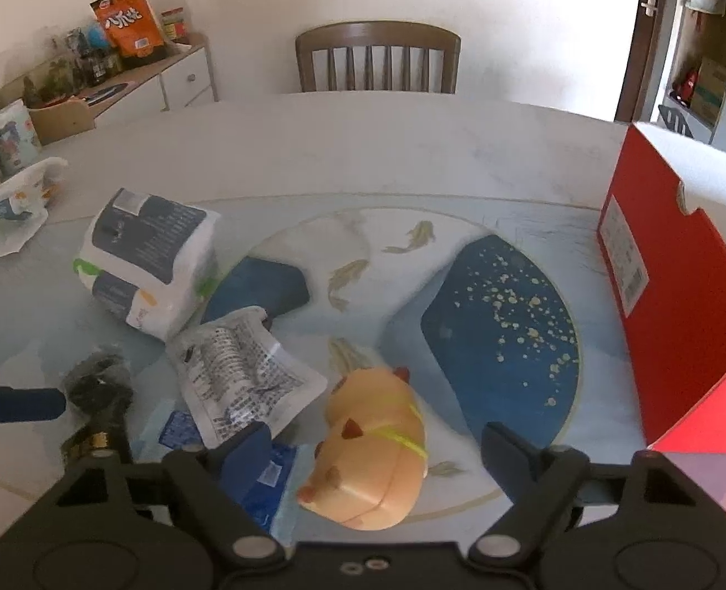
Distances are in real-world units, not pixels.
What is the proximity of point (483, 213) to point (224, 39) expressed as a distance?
112.4 cm

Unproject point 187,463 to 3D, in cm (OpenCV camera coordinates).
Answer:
(-4.0, 3.7, 8.2)

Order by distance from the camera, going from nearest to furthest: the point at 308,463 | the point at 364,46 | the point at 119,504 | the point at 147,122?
the point at 119,504 < the point at 308,463 < the point at 147,122 < the point at 364,46

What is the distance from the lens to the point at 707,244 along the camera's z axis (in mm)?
149

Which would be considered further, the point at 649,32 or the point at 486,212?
the point at 649,32

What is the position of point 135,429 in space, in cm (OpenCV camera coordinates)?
(-13.2, 7.4, 20.3)

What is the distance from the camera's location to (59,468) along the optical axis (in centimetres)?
18.1

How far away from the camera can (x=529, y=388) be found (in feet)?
0.704

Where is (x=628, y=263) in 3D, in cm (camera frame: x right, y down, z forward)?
(18.4, -2.6, 24.5)

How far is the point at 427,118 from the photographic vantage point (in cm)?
48.1

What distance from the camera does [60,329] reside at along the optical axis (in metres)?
0.260

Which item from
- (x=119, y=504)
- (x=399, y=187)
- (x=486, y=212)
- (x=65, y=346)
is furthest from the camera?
(x=399, y=187)

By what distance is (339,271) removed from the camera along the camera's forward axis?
0.286m

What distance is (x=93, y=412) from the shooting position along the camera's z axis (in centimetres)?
19.1

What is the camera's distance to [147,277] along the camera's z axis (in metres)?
0.249

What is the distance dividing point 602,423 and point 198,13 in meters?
1.349

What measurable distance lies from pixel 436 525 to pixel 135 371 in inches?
7.85

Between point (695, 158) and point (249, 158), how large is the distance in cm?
42.9

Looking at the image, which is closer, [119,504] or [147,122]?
[119,504]

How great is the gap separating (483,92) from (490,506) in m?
1.233

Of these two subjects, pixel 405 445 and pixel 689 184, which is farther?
pixel 689 184

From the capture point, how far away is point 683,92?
1858mm

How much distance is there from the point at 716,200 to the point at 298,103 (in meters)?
0.518
